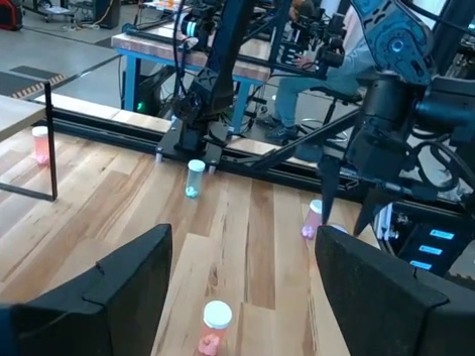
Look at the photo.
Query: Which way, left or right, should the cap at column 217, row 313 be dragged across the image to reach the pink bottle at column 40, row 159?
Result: left
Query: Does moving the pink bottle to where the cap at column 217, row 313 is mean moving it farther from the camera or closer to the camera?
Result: closer
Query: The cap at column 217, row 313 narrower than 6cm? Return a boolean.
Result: true
